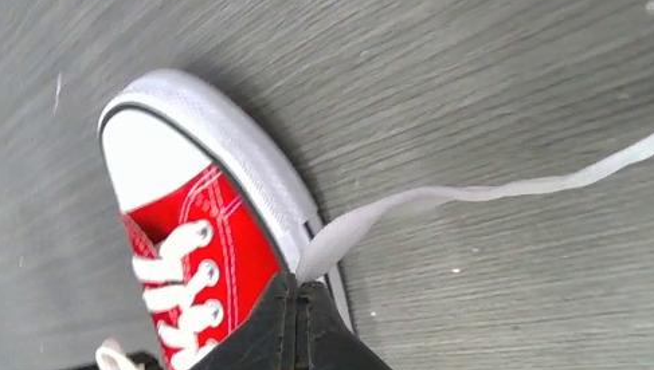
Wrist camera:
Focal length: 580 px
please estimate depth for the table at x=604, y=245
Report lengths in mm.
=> 182mm.
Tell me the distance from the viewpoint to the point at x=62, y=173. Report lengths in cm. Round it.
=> 37cm.
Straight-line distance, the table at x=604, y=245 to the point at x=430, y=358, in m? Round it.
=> 0.08m.
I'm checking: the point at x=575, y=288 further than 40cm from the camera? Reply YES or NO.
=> NO.
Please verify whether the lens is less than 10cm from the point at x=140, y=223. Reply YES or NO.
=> NO.
